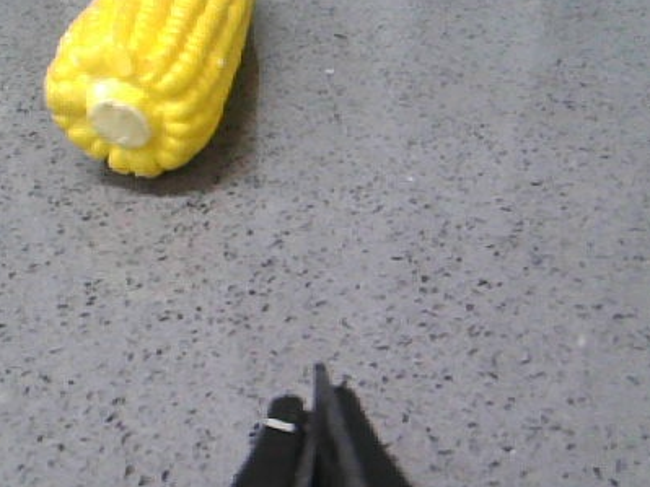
What's the spatial distance between the corn at (157, 43) and the table at (569, 188)? 13.0 cm
How far away does the corn at (157, 43) sit from the point where this was shot? 22.3 cm
Estimate the real-world distance between point (487, 293) and point (274, 359). 5.9 cm
If I'm looking through this camera, how far away is the table at (569, 188)? 24.8 cm
Out of point (155, 93) and point (575, 122), which one is the farther away? point (575, 122)
i need the depth for point (274, 359) 18.6 cm
